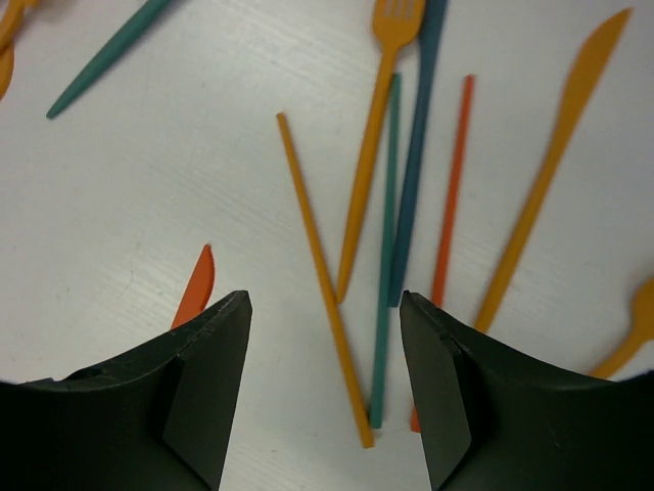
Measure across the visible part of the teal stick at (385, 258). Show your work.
Real size ≈ 18.7 cm
Endpoints: (375, 428), (398, 73)
Size in pixels = sqrt((398 - 375)^2 + (428 - 73)^2) = 356 px
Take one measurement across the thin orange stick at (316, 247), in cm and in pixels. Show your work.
Real size ≈ 18.7 cm
Endpoints: (280, 112), (369, 447)
Size in pixels = sqrt((369 - 280)^2 + (447 - 112)^2) = 347 px
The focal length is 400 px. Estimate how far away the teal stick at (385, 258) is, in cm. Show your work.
Depth = focal length * real size / size in pixels = 400 * 18.7 / 356 = 21.0 cm
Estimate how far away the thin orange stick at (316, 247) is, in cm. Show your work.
Depth = focal length * real size / size in pixels = 400 * 18.7 / 347 = 21.6 cm
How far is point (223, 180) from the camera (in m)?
0.216
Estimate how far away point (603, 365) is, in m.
0.204
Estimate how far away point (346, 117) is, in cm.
20.4
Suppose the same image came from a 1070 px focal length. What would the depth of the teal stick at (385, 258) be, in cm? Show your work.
Depth = focal length * real size / size in pixels = 1070 * 18.7 / 356 = 56.2 cm
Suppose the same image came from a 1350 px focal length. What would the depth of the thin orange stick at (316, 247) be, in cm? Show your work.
Depth = focal length * real size / size in pixels = 1350 * 18.7 / 347 = 72.8 cm
